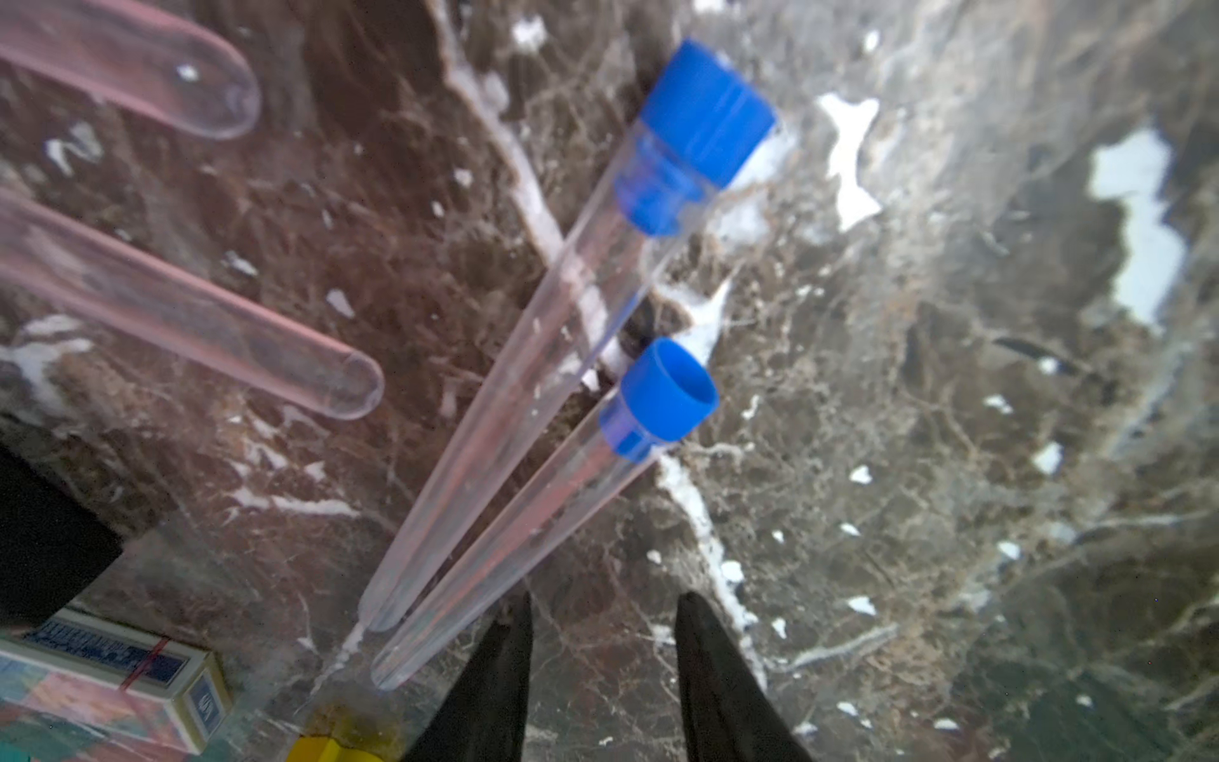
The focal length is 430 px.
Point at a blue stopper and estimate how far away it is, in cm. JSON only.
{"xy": [666, 398], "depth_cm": 7.5}
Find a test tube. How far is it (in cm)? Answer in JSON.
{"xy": [112, 284], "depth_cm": 8.7}
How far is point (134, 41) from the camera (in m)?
0.067
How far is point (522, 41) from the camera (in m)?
0.061
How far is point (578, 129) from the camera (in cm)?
6.6
